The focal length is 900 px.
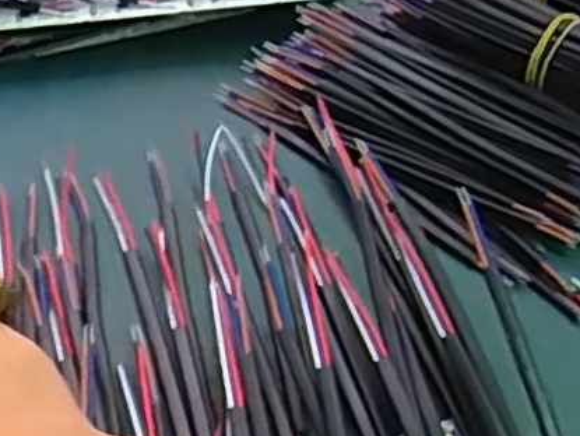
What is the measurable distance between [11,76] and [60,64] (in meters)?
0.021

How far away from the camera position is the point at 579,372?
27.0cm

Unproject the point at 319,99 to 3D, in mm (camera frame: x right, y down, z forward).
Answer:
(11, -46, 349)

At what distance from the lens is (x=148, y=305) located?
0.947 feet

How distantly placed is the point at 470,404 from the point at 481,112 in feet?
0.406

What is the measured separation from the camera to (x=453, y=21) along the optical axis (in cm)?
36.3

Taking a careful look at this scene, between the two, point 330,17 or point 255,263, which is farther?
point 330,17

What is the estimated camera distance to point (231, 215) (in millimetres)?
320

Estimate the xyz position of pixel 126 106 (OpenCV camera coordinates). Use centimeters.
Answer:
(-6.7, -4.6, 37.5)

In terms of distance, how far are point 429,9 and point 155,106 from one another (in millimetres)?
119

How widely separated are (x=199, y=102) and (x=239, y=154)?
0.040 metres

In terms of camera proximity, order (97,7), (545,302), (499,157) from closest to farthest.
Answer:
(545,302), (499,157), (97,7)

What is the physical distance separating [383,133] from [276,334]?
0.322 ft

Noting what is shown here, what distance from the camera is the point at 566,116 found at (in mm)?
331

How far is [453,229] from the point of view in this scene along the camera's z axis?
1.025ft

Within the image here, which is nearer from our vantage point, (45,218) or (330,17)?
(45,218)

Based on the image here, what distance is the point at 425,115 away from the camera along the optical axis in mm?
340

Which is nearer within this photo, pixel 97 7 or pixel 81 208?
pixel 81 208

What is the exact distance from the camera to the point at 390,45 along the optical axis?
0.367m

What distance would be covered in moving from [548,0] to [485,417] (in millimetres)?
184

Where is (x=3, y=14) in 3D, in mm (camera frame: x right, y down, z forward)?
(-118, -84, 379)

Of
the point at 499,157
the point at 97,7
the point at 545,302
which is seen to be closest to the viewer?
the point at 545,302

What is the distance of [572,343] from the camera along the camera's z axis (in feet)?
0.918
